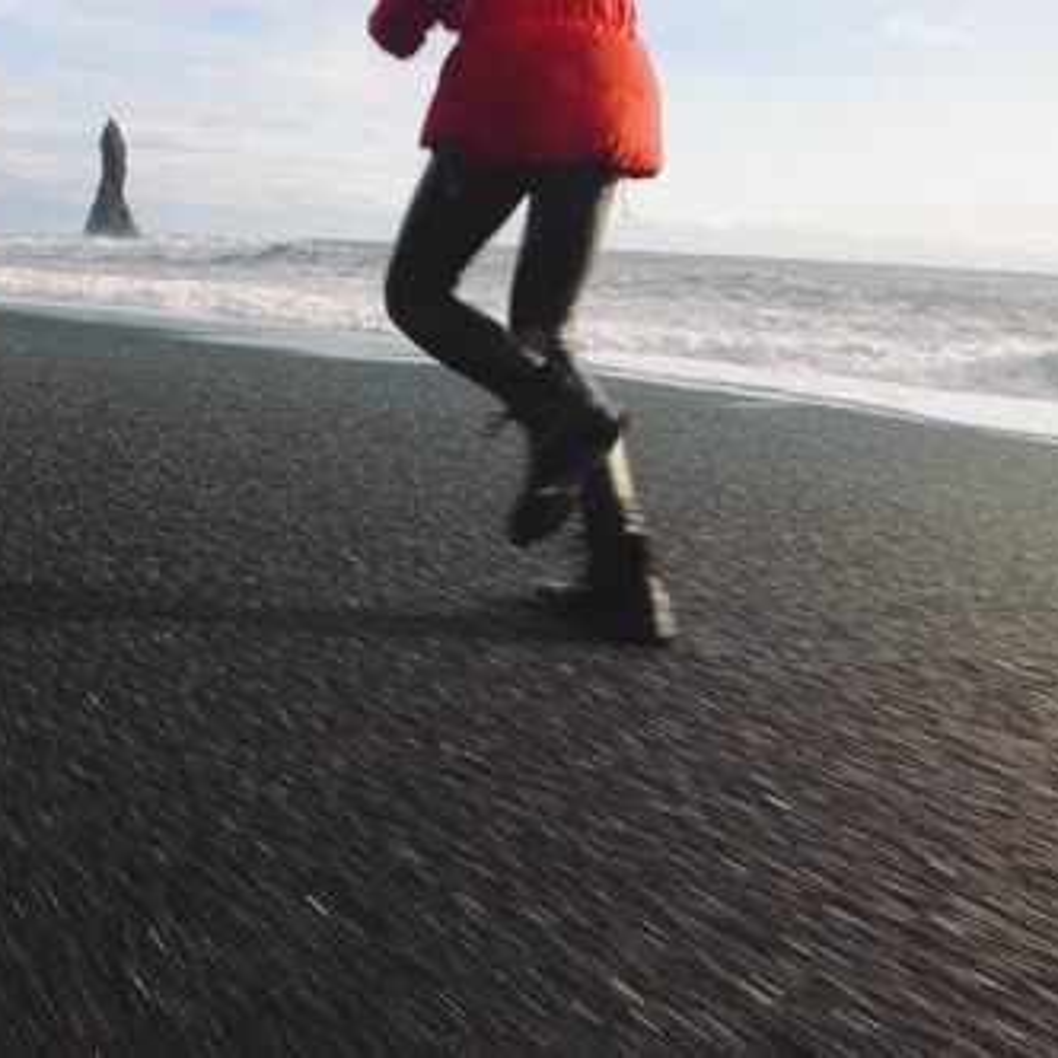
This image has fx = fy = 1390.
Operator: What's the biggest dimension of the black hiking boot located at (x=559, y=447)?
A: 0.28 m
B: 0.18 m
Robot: A
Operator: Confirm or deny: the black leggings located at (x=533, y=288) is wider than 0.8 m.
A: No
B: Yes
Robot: A
